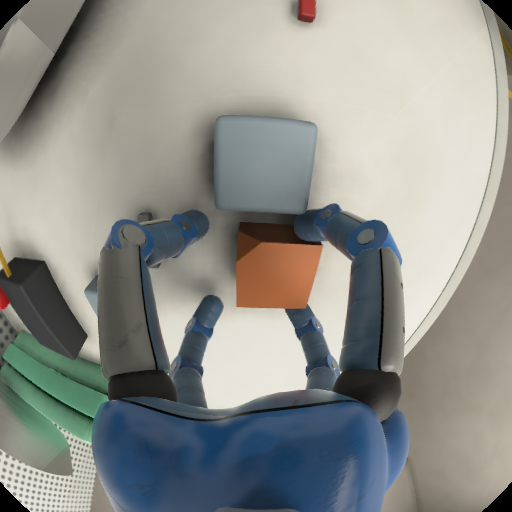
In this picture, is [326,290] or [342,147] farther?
[326,290]

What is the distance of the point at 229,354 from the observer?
0.737 feet

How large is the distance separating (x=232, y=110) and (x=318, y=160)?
0.061 metres

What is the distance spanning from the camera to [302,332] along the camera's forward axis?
0.139 metres

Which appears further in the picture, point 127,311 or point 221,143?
point 221,143

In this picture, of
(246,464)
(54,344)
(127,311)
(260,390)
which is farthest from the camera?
(260,390)

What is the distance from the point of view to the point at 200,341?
5.10 inches

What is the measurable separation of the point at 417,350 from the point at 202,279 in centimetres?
200.5

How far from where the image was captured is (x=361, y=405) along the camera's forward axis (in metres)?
0.026

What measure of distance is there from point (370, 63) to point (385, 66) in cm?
1.2

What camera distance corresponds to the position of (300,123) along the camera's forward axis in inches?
3.18

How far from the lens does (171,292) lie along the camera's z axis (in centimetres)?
17.1

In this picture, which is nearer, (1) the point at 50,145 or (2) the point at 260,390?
(1) the point at 50,145

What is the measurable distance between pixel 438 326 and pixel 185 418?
1872 mm

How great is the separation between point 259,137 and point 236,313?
0.149m

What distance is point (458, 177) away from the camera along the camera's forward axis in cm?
11.0

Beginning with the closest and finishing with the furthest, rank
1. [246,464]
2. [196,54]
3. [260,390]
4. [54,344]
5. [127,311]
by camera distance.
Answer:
[246,464] → [127,311] → [196,54] → [54,344] → [260,390]

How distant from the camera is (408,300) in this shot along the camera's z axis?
0.611 ft

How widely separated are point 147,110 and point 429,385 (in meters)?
2.088

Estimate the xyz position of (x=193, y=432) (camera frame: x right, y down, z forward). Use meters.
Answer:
(-0.012, 0.033, 0.027)

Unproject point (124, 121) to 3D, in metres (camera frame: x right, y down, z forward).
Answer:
(-0.086, -0.088, 0.095)

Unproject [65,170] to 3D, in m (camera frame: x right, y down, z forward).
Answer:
(-0.155, -0.070, 0.106)

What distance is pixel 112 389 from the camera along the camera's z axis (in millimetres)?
33
